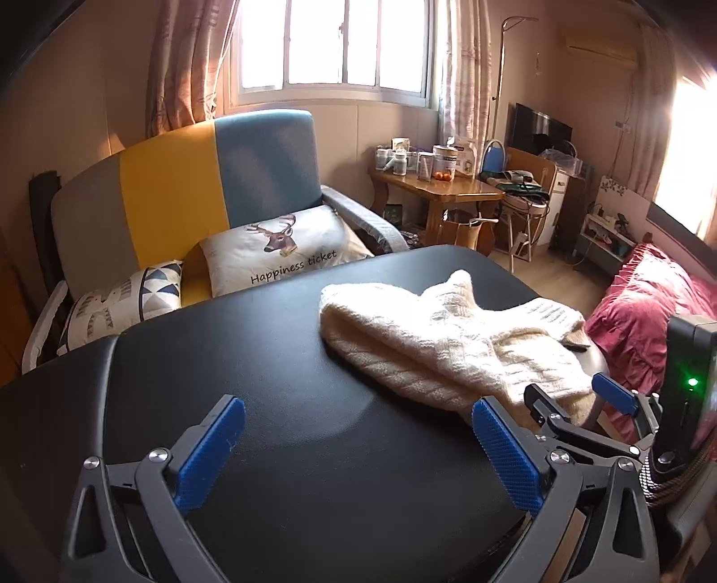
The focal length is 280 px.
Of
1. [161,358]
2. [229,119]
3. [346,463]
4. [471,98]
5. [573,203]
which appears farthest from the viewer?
[573,203]

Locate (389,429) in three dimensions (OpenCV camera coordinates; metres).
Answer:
(0.042, 0.148, 0.330)

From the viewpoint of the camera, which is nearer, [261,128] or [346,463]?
[346,463]

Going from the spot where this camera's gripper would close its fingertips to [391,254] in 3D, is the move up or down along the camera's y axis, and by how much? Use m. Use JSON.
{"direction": "up", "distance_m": 0.179}

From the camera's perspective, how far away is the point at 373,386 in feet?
1.255

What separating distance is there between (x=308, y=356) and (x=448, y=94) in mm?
1533

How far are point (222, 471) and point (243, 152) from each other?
971 mm

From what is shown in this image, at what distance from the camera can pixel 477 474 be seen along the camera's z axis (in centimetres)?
27.3

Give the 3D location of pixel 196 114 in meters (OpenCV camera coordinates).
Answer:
(-0.608, -0.754, 0.705)

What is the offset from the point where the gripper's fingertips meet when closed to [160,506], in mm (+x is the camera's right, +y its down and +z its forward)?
(-50, 14, -87)

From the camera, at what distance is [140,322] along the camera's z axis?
47.5 cm

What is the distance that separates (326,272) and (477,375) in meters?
0.408

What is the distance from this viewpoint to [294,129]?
2.813ft

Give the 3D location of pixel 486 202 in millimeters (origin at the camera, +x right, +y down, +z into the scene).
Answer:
(654, -562, 1202)

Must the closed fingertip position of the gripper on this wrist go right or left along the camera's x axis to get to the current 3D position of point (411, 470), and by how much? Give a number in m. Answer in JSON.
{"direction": "right", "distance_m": 0.065}

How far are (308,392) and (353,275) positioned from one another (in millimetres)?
302

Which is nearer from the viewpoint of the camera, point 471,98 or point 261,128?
point 261,128

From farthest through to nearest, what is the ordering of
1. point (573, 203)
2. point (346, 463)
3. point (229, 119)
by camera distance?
point (573, 203) → point (229, 119) → point (346, 463)

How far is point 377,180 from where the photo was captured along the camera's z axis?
133.1 cm

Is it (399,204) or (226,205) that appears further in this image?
(399,204)

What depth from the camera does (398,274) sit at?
23.67 inches

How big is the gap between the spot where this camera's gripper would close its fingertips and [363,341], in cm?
27.3

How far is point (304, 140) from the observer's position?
0.889m

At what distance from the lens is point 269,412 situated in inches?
13.63

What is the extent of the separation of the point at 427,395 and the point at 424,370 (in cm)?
3.4

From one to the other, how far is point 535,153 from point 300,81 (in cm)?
185.2

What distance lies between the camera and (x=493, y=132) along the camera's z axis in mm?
1407
